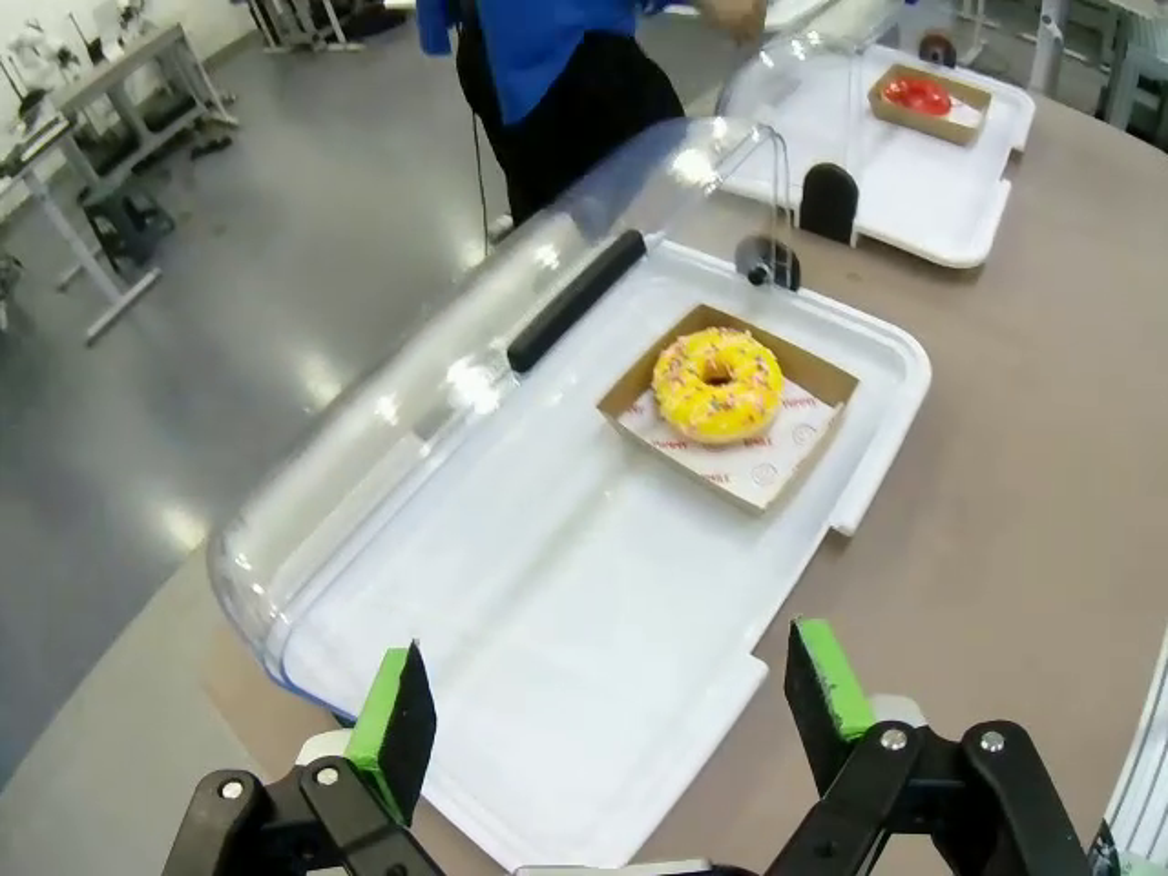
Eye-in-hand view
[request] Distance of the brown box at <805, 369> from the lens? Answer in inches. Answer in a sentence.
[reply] The camera sees the brown box at <805, 369> at a depth of 18.3 inches.
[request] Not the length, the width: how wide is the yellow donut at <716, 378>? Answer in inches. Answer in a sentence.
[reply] The span of the yellow donut at <716, 378> from edge to edge is 3.5 inches.
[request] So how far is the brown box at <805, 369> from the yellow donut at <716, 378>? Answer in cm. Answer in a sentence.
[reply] As the crow flies, the brown box at <805, 369> to the yellow donut at <716, 378> is 6.8 centimeters.
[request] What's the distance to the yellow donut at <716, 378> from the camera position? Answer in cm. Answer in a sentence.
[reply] The estimated depth of the yellow donut at <716, 378> from the camera is 47.0 centimeters.
